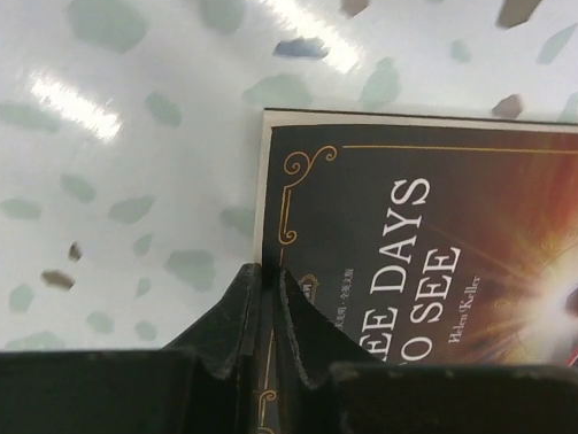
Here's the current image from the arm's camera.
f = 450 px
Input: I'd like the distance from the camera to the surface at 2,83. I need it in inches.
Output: I'd estimate 5 inches.
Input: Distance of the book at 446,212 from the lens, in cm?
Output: Looks like 16 centimetres.
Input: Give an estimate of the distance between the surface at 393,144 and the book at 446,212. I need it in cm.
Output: I'd say 3 centimetres.
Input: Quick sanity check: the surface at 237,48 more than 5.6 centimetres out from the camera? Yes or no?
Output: Yes
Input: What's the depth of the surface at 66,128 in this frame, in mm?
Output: Approximately 127 millimetres.
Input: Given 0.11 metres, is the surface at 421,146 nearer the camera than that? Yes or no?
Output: No
